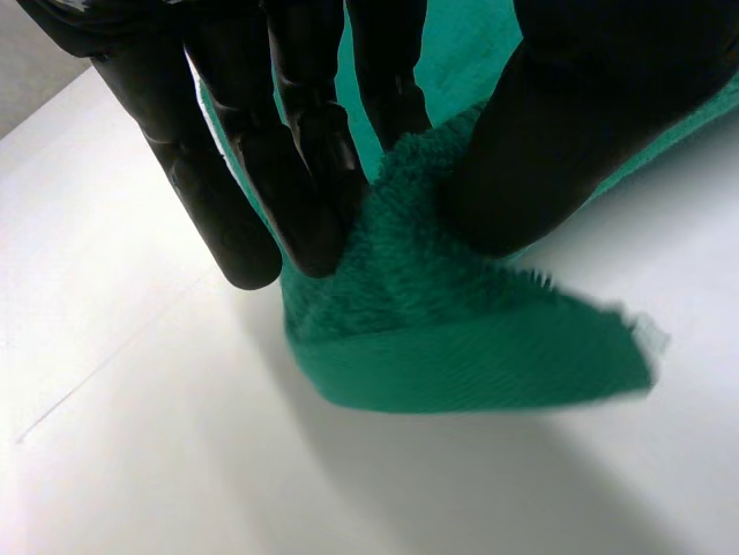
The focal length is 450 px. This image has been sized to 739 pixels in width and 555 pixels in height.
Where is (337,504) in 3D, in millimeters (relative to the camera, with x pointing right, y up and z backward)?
(-12, -82, -166)

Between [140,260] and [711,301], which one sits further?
[140,260]

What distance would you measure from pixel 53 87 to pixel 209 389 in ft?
2.016

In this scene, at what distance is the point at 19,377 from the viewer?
282 mm

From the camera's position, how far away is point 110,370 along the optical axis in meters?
0.250

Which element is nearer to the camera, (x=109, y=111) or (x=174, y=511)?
(x=174, y=511)

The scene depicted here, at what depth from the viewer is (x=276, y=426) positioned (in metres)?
0.192

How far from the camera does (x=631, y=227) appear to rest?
17.8 cm

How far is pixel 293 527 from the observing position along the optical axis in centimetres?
16.8

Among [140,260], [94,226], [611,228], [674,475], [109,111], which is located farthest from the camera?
[109,111]

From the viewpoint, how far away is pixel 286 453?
7.23 inches

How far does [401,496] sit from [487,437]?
37 mm

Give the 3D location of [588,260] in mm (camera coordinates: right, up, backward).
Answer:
(85, 8, -177)

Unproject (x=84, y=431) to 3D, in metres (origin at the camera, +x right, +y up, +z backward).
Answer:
(-0.148, -0.078, -0.233)

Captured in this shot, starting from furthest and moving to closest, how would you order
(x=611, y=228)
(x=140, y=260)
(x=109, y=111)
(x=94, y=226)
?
(x=109, y=111) > (x=94, y=226) > (x=140, y=260) > (x=611, y=228)

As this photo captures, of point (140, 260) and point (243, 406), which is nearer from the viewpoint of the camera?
point (243, 406)

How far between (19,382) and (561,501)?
310 mm

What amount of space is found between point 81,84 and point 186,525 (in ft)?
2.047

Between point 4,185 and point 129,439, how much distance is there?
45.1cm

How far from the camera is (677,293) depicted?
161 mm

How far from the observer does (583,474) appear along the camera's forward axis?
143mm

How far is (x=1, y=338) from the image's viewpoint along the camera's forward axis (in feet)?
1.040

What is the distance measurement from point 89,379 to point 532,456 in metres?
0.235
